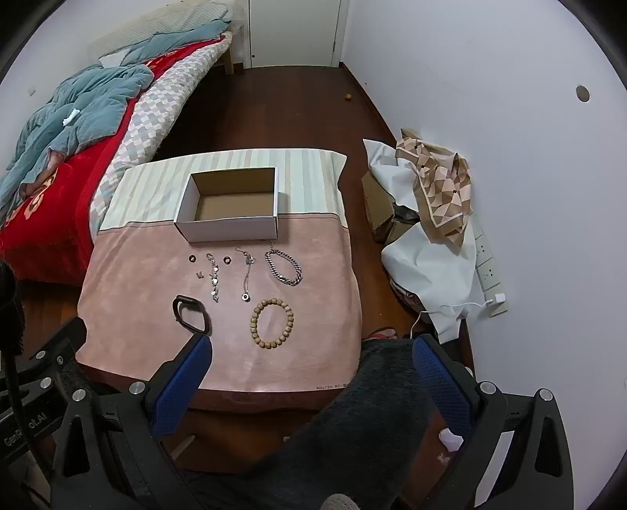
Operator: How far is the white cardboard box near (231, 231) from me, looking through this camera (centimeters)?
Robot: That's 41.1 cm.
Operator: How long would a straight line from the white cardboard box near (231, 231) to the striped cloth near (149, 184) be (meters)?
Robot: approx 0.315 m
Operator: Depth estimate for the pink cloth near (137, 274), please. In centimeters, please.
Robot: 39.2 cm from the camera.
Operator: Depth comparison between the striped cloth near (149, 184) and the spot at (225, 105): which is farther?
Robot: The spot at (225, 105) is deeper.
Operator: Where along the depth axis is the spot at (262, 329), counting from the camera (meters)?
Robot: Roughly 0.379 m from the viewpoint.
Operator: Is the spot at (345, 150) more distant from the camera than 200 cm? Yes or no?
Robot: no
